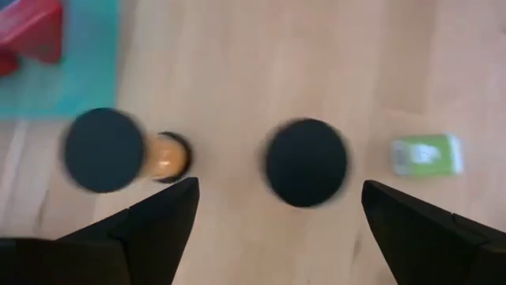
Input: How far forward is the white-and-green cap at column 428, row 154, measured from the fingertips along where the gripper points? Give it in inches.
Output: 3.2
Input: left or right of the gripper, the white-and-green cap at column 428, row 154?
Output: right
